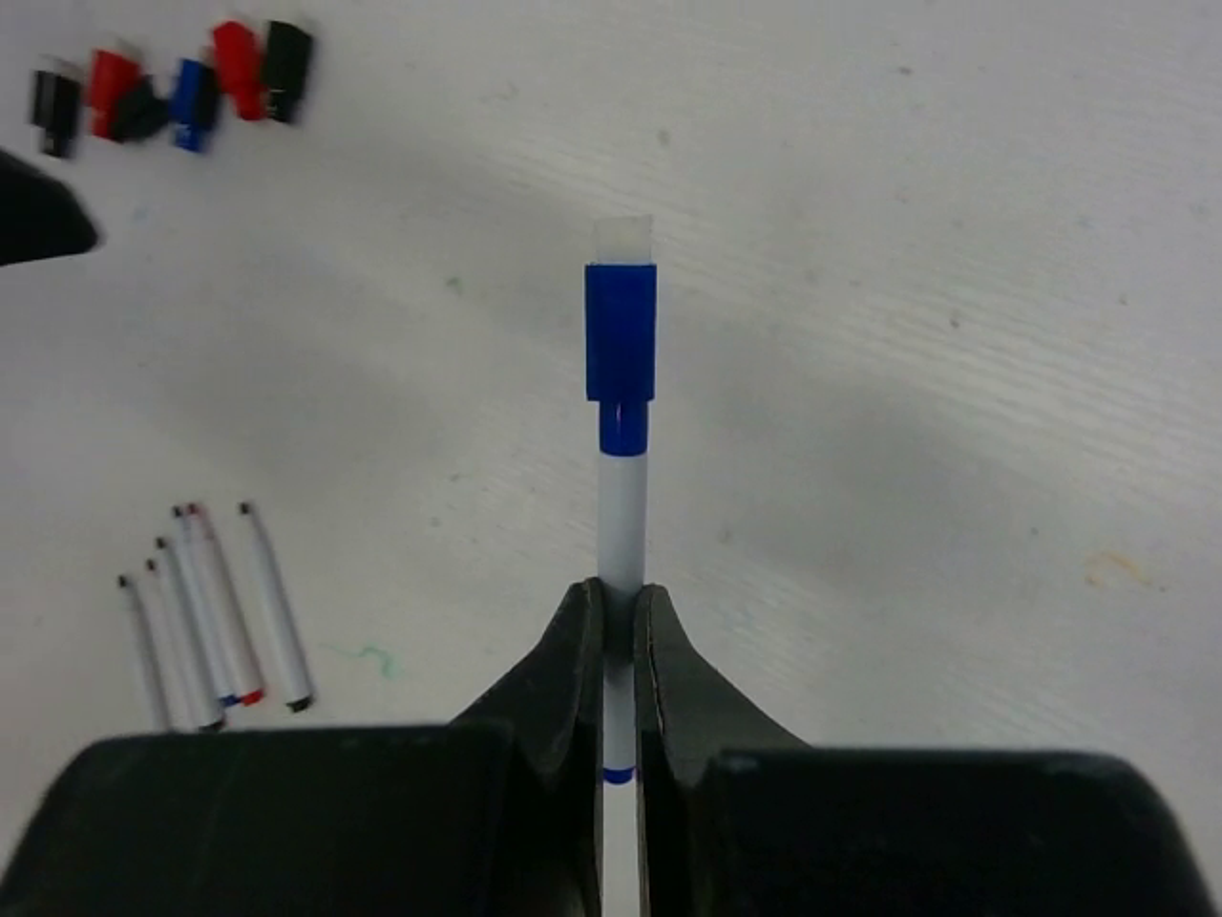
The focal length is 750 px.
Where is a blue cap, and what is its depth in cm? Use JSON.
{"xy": [621, 291], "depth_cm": 12.3}
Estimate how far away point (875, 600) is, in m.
0.231
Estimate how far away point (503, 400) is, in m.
0.267
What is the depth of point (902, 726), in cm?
23.1
